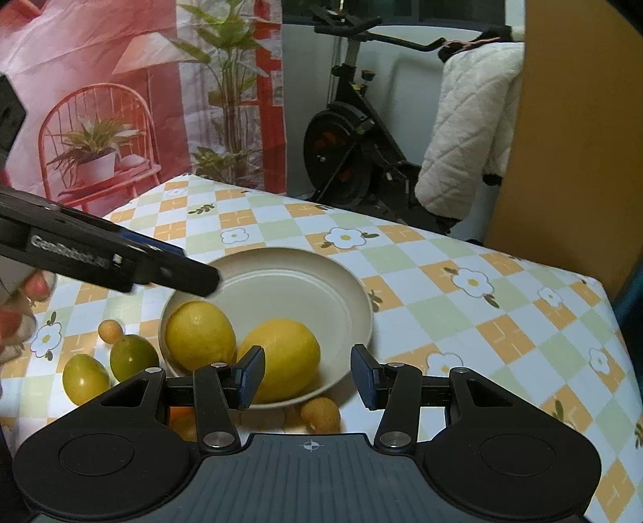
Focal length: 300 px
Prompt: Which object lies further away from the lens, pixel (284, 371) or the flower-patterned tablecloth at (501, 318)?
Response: The flower-patterned tablecloth at (501, 318)

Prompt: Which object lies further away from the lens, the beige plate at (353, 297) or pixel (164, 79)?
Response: Pixel (164, 79)

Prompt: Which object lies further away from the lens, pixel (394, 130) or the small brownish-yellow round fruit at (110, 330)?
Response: Pixel (394, 130)

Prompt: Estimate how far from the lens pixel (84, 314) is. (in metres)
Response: ~0.294 m

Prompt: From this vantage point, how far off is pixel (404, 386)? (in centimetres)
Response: ~8.5 cm

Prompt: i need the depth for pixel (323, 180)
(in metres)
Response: ~1.388 m

